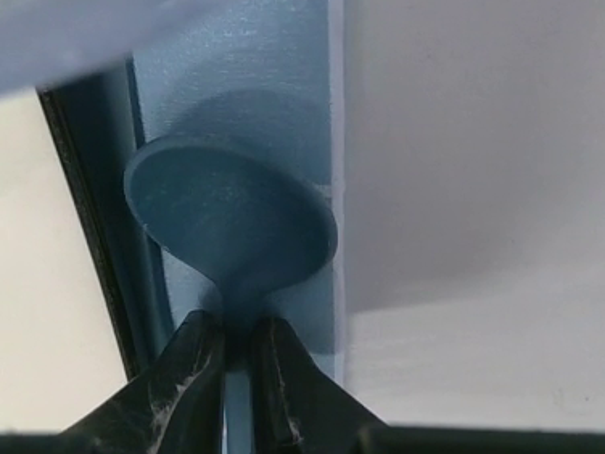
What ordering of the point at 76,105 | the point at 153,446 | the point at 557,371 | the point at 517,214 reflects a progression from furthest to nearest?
the point at 557,371 → the point at 517,214 → the point at 76,105 → the point at 153,446

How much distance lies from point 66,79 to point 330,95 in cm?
4.9

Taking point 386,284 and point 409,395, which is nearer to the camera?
point 386,284

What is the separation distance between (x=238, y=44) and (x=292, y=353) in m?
0.056

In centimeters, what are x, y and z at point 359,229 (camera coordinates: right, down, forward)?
(1.2, 0.1, 14.1)

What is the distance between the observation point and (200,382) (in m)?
0.099

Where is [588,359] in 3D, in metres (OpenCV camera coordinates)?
(0.071, 0.033, 0.163)

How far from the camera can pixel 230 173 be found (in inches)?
4.78

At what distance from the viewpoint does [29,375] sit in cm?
15.0

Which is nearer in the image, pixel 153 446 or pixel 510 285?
pixel 153 446

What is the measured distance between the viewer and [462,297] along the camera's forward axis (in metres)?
0.152

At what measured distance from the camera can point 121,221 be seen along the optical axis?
12.6 centimetres

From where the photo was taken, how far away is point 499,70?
12.2cm

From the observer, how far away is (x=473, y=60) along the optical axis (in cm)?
12.1

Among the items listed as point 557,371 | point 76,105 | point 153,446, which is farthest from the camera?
point 557,371

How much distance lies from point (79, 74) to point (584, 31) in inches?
3.62

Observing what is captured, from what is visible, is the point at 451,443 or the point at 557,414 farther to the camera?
the point at 557,414

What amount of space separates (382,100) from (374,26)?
14 mm

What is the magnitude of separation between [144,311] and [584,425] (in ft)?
0.405

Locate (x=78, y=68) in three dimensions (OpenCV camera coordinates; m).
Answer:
(-0.042, -0.030, 0.116)

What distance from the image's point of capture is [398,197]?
0.449 feet

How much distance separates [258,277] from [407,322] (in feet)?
0.147

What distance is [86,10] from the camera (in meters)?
0.112
